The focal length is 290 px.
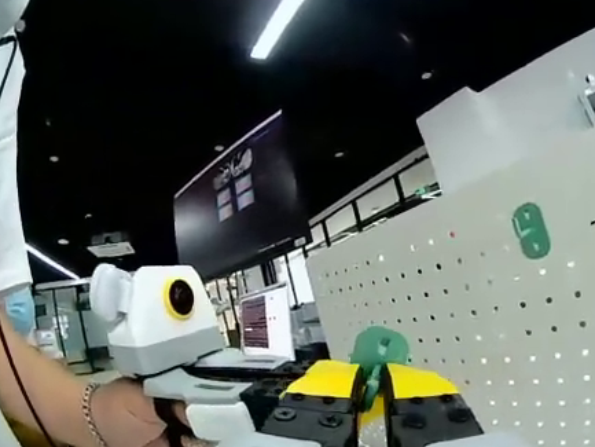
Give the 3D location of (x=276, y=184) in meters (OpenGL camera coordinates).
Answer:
(-0.052, 0.093, -0.705)

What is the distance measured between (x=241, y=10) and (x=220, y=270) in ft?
6.070

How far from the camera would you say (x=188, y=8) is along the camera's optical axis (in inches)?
60.84

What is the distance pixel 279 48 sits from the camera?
2147mm

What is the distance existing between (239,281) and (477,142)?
3.868 m

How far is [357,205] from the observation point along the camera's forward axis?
15.795ft

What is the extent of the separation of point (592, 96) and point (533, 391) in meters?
2.203

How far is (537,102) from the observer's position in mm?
1753

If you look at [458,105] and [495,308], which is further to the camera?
[458,105]

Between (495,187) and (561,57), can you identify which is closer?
(495,187)

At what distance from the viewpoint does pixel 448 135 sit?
8.501ft

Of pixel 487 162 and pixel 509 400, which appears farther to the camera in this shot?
pixel 487 162

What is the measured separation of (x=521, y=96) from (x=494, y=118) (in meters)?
0.371

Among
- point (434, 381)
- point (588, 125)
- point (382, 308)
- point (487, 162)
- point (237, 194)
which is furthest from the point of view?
point (487, 162)

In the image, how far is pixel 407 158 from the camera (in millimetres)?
3795

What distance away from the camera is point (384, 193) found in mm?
4312

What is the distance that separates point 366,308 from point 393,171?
4.037m

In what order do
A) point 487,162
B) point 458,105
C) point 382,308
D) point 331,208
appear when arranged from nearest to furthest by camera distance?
point 382,308 < point 487,162 < point 458,105 < point 331,208

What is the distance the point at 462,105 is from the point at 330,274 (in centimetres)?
286.2

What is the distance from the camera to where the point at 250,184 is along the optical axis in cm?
76.8

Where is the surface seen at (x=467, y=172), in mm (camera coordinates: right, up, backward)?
(1619, 510, -2425)

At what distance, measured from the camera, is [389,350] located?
113 millimetres

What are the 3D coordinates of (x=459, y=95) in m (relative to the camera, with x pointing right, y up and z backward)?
(1.601, 1.361, -2.453)
